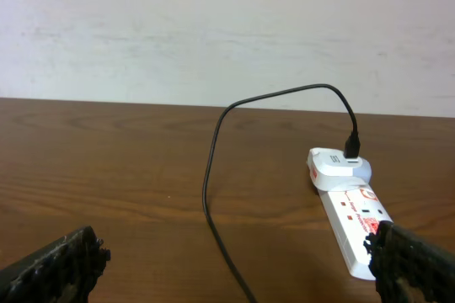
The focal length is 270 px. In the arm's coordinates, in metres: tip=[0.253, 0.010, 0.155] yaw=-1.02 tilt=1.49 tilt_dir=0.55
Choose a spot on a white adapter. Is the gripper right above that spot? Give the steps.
White adapter: pixel (339, 175)
Going straight down, the gripper lands: below the picture
Error right in the picture ≈ 0.132 m
Error up in the picture ≈ 0.204 m
Picture right, in the arm's axes = (cos(yaw), sin(yaw)) = (cos(-1.02), sin(-1.02)) = (0.523, -0.852)
Picture up, in the arm's axes = (-sin(yaw), cos(yaw)) = (0.852, 0.523)
Move = error right × picture right + error up × picture up = 0.132 × (0.523, -0.852) + 0.204 × (0.852, 0.523) = (0.243, -0.006) m
Goal = tip + move = (0.253, 0.010) + (0.243, -0.006) = (0.496, 0.004) m
Distance to move = √(0.243² + (-0.006)²) = 0.243 m
Lined up (within 0.02 m)? 0.243 ≥ 0.02, so no
